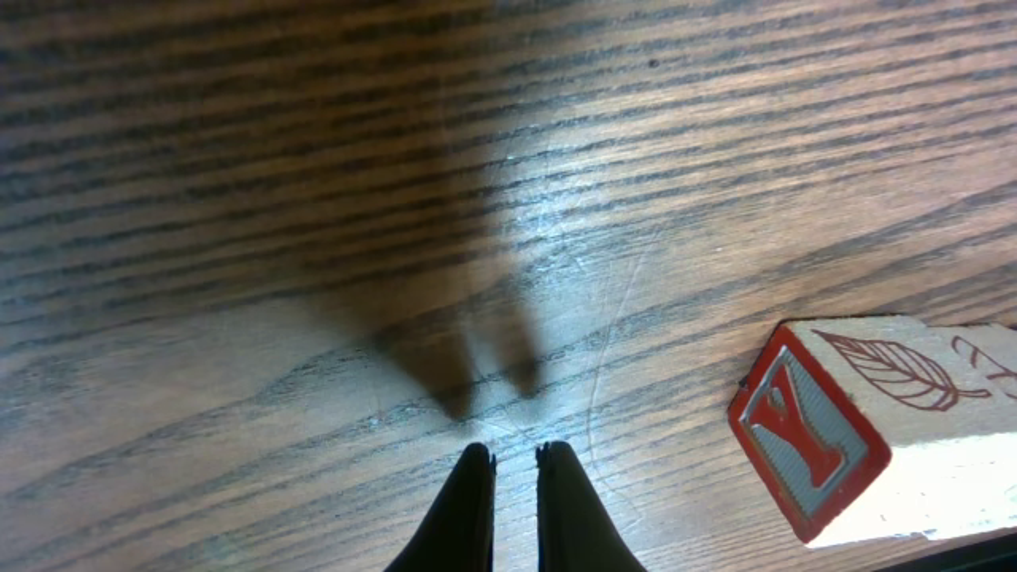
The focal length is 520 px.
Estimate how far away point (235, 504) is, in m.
0.10
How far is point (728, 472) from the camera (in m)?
0.13
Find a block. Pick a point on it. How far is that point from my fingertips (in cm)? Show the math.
Where the fingertips would meet: pixel (505, 470), depth ≈ 9.5 cm
Block: pixel (874, 423), depth ≈ 7.9 cm
Ahead = object depth - fingertip depth = 7.9 - 9.5 = -1.6 cm
Right of the fingertips ≈ 5.7 cm
Down from the fingertips ≈ -1.3 cm
Straight-line distance = sqrt(ahead^2 + right^2 + down^2) = sqrt((-1.6)^2 + 5.7^2 + (-1.3)^2) = 6.1 cm
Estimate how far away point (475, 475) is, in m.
0.08
